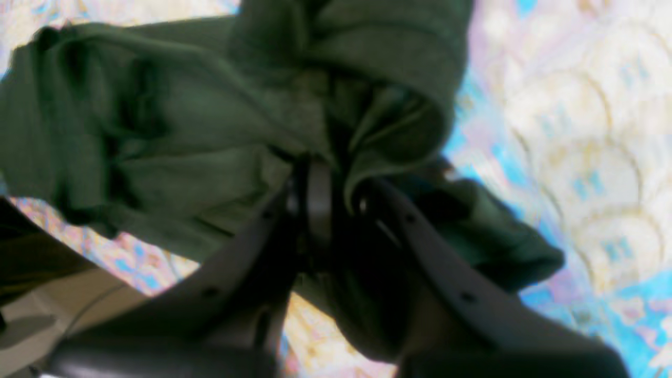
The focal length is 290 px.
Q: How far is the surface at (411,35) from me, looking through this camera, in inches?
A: 4 inches
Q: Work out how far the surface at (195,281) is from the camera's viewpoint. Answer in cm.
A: 6 centimeters
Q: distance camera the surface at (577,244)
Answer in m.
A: 0.12 meters
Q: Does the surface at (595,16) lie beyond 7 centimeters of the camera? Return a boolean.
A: True
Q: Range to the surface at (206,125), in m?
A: 0.17 meters
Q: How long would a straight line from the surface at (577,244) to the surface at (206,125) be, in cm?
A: 19 centimeters
